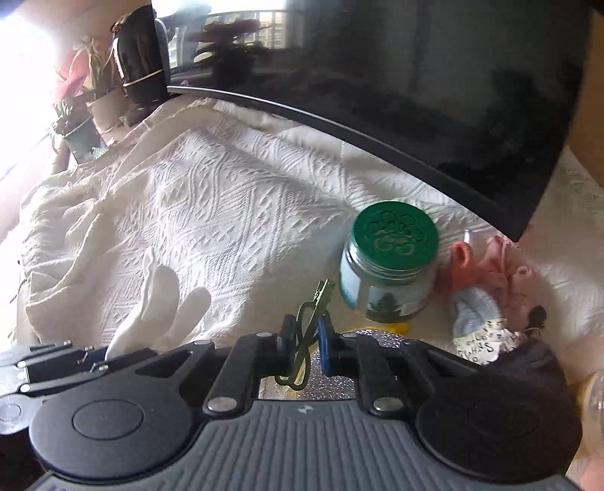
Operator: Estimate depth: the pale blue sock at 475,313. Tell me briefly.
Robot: Somewhere near 170 millimetres.
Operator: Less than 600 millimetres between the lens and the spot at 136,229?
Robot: yes
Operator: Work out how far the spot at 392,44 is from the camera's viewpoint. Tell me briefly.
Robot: Somewhere near 161 millimetres.
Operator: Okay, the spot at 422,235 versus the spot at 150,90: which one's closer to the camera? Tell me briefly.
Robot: That would be the spot at 422,235.
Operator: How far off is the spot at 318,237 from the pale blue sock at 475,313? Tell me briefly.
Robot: Close to 146 millimetres.
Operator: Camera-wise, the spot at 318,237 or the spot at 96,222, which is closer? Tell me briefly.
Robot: The spot at 318,237 is in front.
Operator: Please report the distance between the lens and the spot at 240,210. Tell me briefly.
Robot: Around 280 millimetres.
